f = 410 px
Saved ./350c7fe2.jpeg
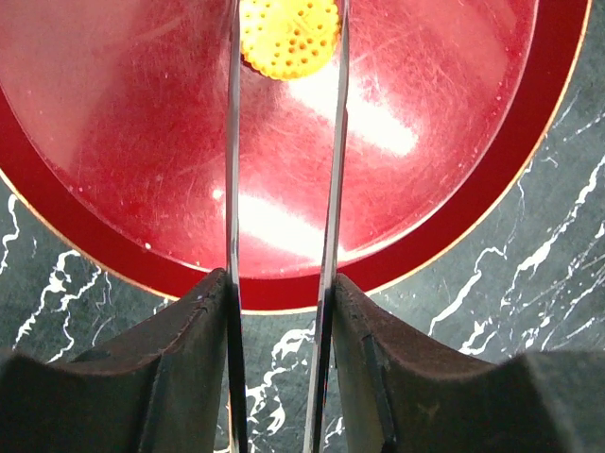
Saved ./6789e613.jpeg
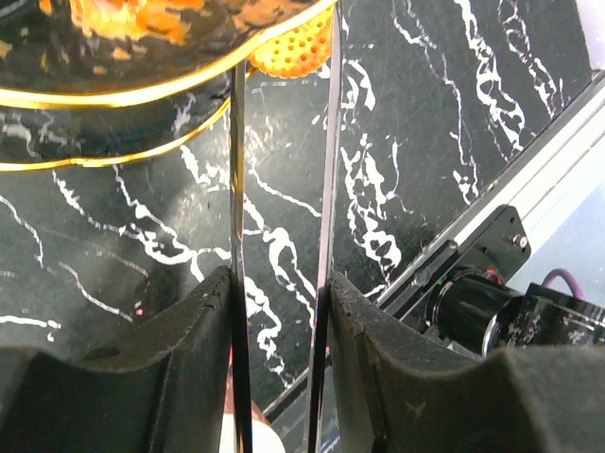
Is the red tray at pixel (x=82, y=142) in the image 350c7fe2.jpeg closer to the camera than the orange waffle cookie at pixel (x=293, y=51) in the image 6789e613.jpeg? No
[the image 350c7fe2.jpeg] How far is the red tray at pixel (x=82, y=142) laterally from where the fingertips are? Left by 0.10 metres
